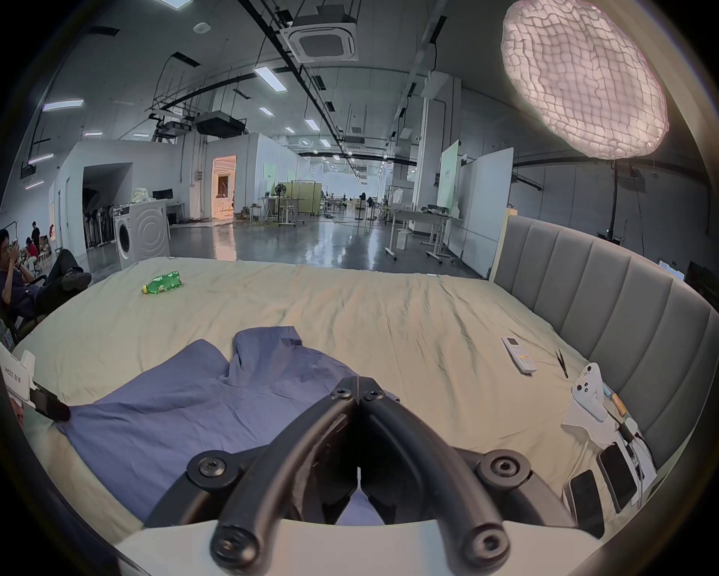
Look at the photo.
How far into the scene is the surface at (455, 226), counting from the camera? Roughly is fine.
361 cm.
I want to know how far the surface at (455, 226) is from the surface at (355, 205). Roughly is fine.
363 cm.
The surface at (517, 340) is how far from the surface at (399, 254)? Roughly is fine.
295 cm.
